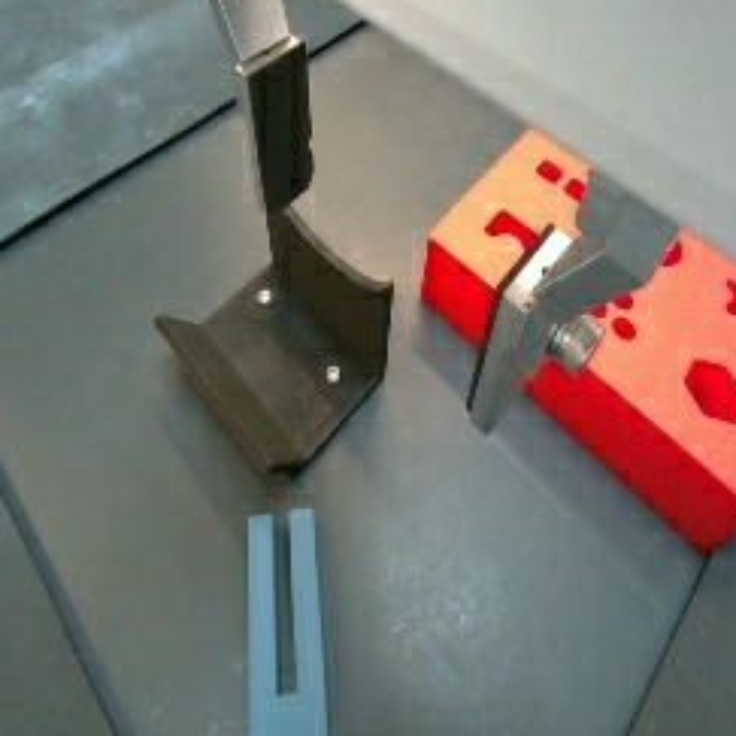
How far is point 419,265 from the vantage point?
396mm

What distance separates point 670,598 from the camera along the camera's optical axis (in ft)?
0.930

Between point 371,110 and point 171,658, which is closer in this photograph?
point 171,658

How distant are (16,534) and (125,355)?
113 mm

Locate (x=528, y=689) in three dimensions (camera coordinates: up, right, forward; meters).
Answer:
(-0.132, 0.088, 0.259)

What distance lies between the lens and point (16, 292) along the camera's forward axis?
367 mm

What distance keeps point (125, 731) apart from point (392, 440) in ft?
0.645

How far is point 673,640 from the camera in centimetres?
26.6

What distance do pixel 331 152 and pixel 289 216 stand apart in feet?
0.497

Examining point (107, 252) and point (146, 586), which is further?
point (107, 252)

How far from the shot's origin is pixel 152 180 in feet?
1.414

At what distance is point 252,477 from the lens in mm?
307

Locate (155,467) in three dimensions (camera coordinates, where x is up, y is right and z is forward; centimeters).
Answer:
(-5.0, -14.0, 30.7)

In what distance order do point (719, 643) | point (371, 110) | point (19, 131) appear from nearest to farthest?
1. point (719, 643)
2. point (19, 131)
3. point (371, 110)

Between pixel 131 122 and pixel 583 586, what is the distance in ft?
1.527

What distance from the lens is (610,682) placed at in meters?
0.262

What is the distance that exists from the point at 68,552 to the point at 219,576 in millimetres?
95

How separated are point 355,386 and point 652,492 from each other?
0.198 meters

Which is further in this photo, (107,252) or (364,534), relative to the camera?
(107,252)

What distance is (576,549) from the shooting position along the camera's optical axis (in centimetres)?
29.4

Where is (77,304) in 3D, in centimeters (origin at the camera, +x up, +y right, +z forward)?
(3.8, -23.0, 36.5)

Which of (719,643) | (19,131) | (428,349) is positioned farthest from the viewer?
(19,131)

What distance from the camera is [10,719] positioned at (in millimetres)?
211
